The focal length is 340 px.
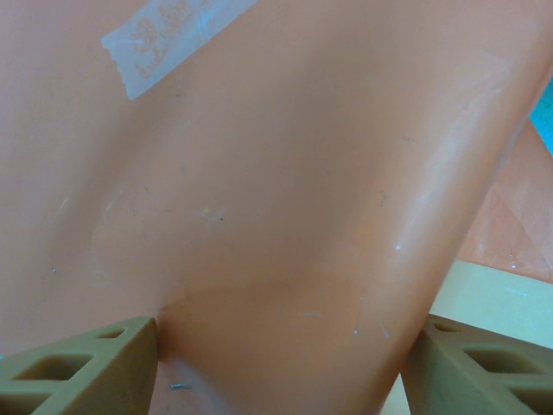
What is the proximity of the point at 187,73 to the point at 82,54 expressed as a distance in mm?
37

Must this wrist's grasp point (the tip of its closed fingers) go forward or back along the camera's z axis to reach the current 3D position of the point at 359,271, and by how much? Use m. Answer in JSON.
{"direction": "back", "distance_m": 0.020}

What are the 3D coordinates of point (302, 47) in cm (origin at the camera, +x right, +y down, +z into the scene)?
(0.7, -3.6, 7.8)

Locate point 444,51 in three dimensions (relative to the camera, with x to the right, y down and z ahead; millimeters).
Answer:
(35, -31, 68)

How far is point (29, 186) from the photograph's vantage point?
0.351ft

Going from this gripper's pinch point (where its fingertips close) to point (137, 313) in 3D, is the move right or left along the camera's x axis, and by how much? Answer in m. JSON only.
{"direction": "left", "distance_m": 0.039}

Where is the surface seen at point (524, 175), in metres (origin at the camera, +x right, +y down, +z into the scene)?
(0.087, -0.010, 0.115)

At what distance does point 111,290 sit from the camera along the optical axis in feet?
0.318

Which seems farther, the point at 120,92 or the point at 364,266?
the point at 120,92

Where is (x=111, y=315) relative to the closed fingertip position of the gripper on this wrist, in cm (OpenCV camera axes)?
(-4.8, -0.2, 0.3)

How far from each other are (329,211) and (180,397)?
0.065 m

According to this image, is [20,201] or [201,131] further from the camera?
[20,201]

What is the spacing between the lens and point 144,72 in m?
0.093

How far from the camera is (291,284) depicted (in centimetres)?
7.9

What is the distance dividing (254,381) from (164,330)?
0.093 feet

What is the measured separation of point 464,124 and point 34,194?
0.122m

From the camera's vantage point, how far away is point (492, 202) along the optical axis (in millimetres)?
119

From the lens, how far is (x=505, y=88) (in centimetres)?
6.4

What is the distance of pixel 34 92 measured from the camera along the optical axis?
10.5 cm

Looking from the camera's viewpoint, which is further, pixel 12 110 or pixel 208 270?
pixel 12 110

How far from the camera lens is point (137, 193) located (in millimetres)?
93

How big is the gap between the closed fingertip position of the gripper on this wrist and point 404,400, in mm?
77

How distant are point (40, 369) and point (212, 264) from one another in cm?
4.1

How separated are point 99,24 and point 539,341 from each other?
0.177 meters

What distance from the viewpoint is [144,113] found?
9.3cm
